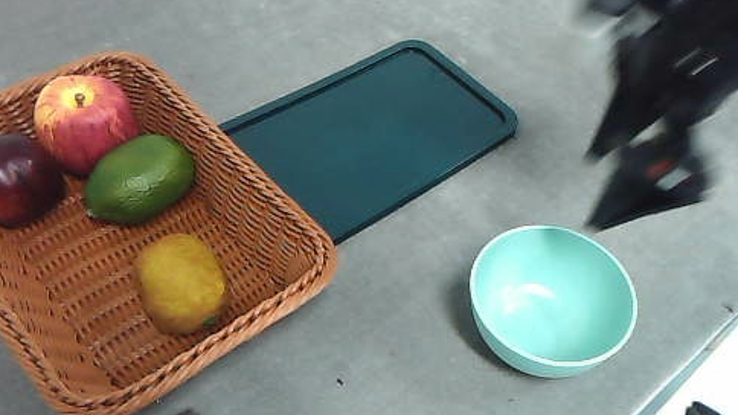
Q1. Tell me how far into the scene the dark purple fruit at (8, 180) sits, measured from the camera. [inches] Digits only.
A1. 19.0

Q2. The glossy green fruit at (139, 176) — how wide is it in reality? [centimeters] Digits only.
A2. 5.6

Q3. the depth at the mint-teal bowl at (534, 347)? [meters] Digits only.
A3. 0.524

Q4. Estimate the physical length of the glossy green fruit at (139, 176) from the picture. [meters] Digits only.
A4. 0.083

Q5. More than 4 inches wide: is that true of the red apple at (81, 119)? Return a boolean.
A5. false

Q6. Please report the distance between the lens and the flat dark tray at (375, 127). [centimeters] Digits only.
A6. 64.3

